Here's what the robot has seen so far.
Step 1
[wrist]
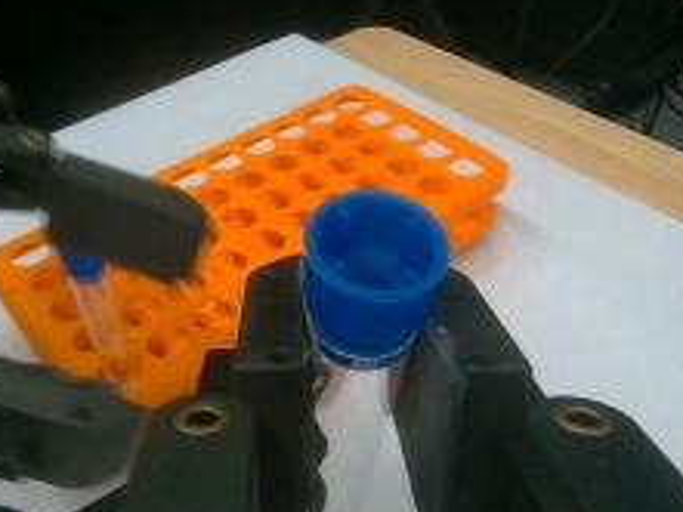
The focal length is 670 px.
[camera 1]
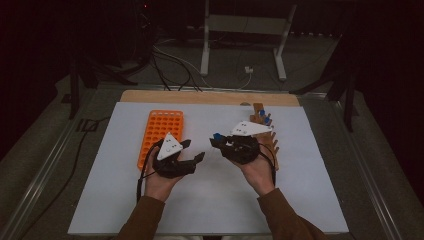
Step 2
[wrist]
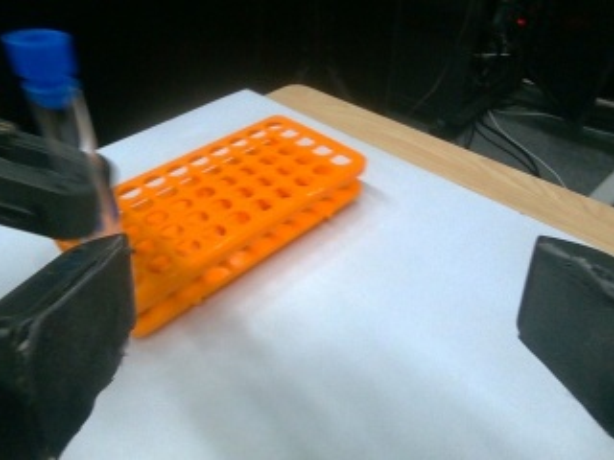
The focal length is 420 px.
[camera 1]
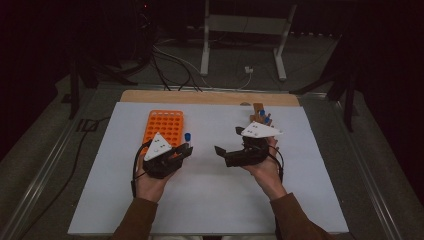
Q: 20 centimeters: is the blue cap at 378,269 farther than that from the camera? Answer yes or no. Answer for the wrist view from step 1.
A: No.
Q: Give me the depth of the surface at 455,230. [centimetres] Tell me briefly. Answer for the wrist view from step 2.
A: Somewhere near 36.8 centimeters.
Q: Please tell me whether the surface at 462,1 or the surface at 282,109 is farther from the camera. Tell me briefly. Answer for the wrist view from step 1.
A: The more distant is the surface at 462,1.
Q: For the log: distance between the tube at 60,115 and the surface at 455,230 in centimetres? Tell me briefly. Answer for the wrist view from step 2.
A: They're about 31.9 centimeters apart.
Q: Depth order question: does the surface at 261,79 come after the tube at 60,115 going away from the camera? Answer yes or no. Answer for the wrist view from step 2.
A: Yes.
